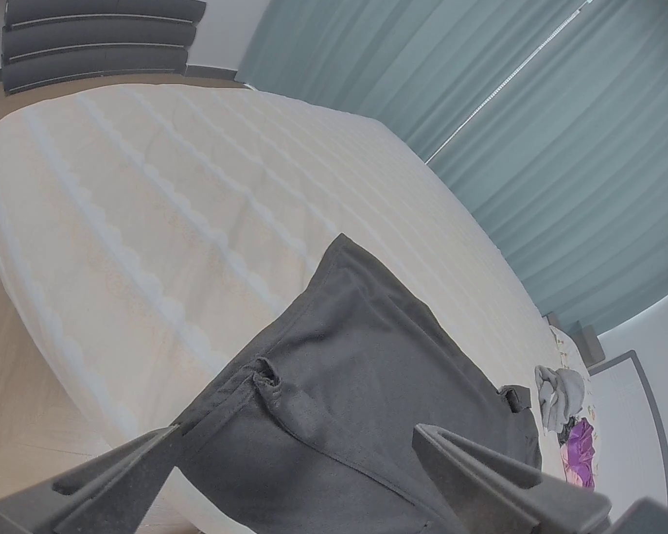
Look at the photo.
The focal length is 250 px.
**How much distance separates the camera from the point at (501,447) in millimeters?**
299

**Which is closer: the point at (363,360), the point at (506,236)?**
point at (363,360)

**How far is the point at (369,301) from where the picture was taken in millimeters?**
288

**110 millimeters — is the point at (434,492) closer than that to the camera? Write 1 for yes and 0 for no.**
0

